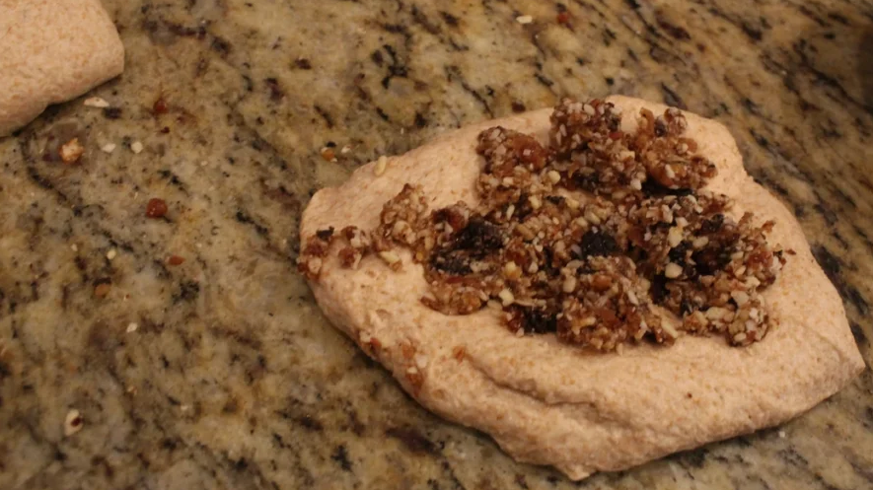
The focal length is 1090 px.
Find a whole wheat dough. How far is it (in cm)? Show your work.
Position in the image: (576, 380)
Opposite edges: (314, 282), (850, 380)
Size in pixels = √((850 - 314)² + (380 - 282)²) = 545 px
Physical size ≈ 13.5 cm
Distance from the camera = focal length · physical size / size in pixels = 1090 · 13.5 / 545 = 27.0 cm
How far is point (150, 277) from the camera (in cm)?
28.8
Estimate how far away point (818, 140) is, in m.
0.34
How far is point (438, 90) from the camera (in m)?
0.33
